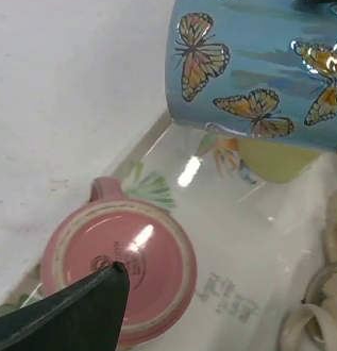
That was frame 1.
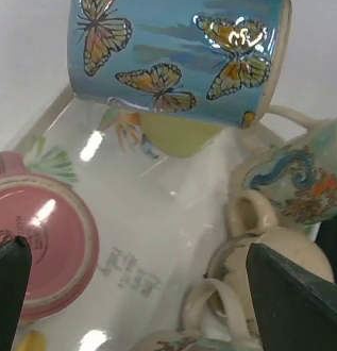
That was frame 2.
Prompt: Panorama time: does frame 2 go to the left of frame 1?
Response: no

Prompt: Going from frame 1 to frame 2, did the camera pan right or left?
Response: right

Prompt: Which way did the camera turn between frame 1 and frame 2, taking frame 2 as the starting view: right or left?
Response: left

